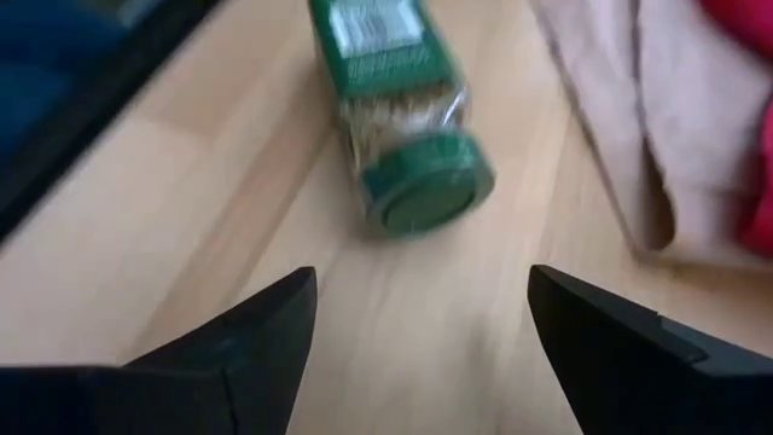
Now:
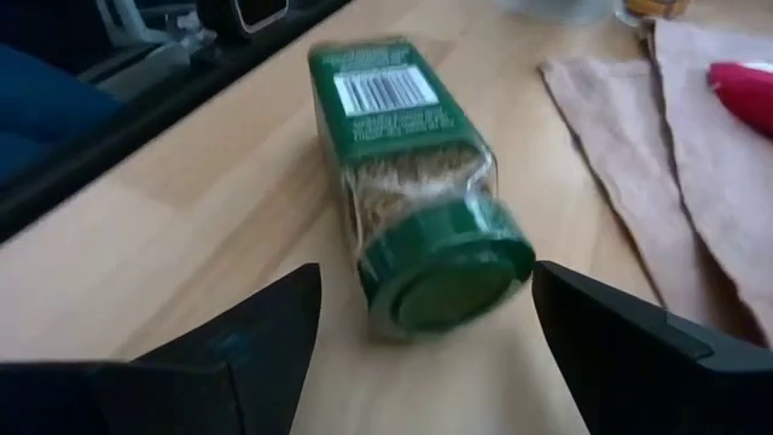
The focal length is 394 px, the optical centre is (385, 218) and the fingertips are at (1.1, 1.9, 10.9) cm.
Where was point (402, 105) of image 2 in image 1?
[391, 43]
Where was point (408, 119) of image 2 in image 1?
[396, 59]
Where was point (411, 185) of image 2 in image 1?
[399, 115]
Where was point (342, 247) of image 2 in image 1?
[344, 162]
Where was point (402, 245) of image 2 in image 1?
[390, 173]
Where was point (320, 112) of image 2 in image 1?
[318, 42]
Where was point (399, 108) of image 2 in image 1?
[388, 47]
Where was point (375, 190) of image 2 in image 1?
[369, 121]
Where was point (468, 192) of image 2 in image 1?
[445, 122]
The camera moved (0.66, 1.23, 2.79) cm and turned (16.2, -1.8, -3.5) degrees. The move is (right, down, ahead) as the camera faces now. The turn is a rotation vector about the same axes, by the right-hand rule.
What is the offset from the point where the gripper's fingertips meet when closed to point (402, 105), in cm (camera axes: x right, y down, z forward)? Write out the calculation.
In image 1: (391, 43)
Lens distortion: small
Corrected for the turn = (391, 43) rotated by (-16.2, 1.8, 3.5) degrees = (409, 165)
Parallax in y = 165 - 105 = 60 px
Pixels from centre = 165 - 218 = -53 px
Depth = (focal length * move down - pixels from centre * move ahead) / parallax = (394 * 1.23 - (-53) * 2.79) / 60 = (484.62 - (-147.87)) / 60 = 632.49 / 60 = 10.5 cm
Right of the camera = (x - centre x) * depth / focal length = (402 - 385) * 10.5 / 394 = 0.5 cm
Down from the camera = (y - centre y) * depth / focal length = (105 - 218) * 10.5 / 394 = -3.0 cm
From the fingertips = (right, down, depth) - fingertips = (0.5, -3.0, 10.5) - (1.1, 1.9, 10.9) = (-0.6, -4.9, -0.4) cm
If I closed now, would that point be between the fingertips? no
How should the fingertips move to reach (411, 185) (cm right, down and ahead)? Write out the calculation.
In image 1: (399, 115)
Lens distortion: small
Corrected for the turn = (399, 115) rotated by (-16.2, 1.8, 3.5) degrees = (414, 230)
Parallax in y = 230 - 185 = 45 px
Pixels from centre = 230 - 218 = 12 px
Depth = (focal length * move down - pixels from centre * move ahead) / parallax = (394 * 1.23 - 12 * 2.79) / 45 = (484.62 - 33.48) / 45 = 451.14 / 45 = 10.0 cm
Right of the camera = (x - centre x) * depth / focal length = (411 - 385) * 10.0 / 394 = 0.7 cm
Down from the camera = (y - centre y) * depth / focal length = (185 - 218) * 10.0 / 394 = -0.8 cm
From the fingertips = (right, down, depth) - fingertips = (0.7, -0.8, 10.0) - (1.1, 1.9, 10.9) = (-0.4, -2.7, -0.9) cm
If I closed now, would that point be between the fingertips? no
